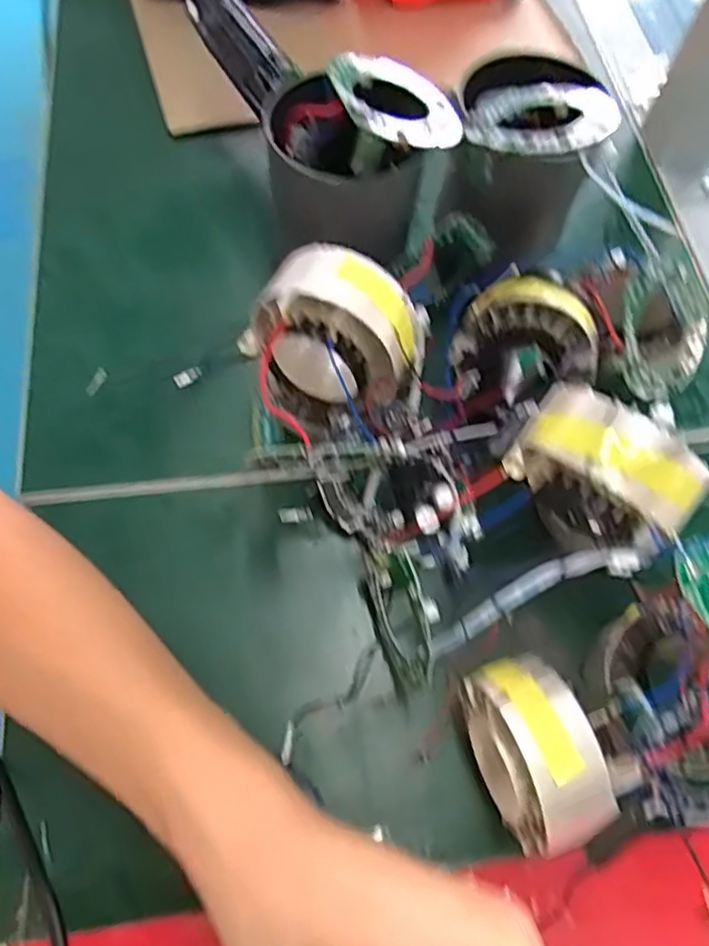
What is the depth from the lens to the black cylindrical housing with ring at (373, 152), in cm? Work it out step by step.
Opposite edges: (382, 57), (382, 265)
True span across the line of sight ~ 10.0 cm
Apparent span = 265 - 57 = 208 px
Focal length ~ 680 px
Distance from the camera = focal length * true span / apparent span = 680 * 10.0 / 208 = 32.7 cm
